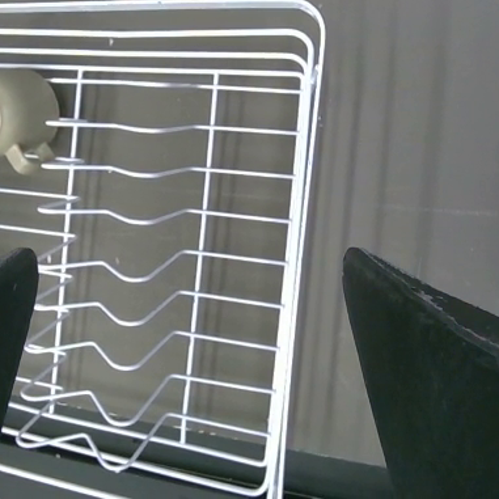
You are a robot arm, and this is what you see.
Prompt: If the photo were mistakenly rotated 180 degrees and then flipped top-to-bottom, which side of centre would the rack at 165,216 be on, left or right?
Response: Right

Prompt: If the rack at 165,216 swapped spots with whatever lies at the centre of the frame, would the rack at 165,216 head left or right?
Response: Right

